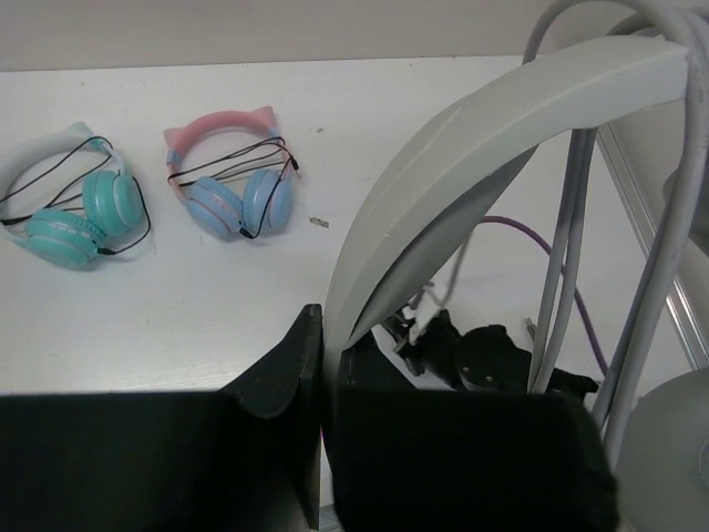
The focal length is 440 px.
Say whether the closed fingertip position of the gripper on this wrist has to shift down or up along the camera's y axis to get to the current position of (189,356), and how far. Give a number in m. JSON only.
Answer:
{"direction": "down", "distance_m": 0.098}

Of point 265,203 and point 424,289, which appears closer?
point 424,289

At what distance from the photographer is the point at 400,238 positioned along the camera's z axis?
9.3 cm

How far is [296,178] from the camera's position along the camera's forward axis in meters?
0.685

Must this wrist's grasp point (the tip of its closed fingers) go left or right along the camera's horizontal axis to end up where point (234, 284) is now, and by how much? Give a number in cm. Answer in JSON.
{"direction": "left", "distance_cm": 16.4}

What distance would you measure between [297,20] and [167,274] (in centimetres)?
43.5

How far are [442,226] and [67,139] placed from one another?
69.6cm

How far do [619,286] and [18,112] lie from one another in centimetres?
98.3

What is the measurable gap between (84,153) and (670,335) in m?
0.960

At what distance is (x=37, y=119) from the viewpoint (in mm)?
642

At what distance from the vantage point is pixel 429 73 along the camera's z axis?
80.1 centimetres

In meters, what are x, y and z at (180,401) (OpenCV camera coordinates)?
(-0.014, 0.011, 0.035)

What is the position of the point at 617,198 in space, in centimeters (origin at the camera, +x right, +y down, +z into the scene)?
(47.7, -12.9, 78.2)

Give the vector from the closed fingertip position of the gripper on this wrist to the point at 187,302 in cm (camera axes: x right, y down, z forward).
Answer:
(-22.3, 2.7, 44.7)

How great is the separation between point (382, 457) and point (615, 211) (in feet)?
2.891

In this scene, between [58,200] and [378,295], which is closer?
[378,295]

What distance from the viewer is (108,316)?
57.2cm

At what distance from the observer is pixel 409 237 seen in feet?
0.304

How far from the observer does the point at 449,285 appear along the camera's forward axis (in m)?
0.669

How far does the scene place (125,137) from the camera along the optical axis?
0.658m

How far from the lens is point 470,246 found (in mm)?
698

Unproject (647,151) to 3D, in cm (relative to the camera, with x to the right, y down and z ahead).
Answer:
(55.7, -22.6, 81.8)

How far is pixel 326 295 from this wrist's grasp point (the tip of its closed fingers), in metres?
0.484

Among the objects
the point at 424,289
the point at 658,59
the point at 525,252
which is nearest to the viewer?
the point at 658,59

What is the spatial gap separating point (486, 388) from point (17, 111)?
0.753 metres

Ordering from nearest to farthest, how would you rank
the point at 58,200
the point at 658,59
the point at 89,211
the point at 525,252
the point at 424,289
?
1. the point at 658,59
2. the point at 424,289
3. the point at 89,211
4. the point at 58,200
5. the point at 525,252
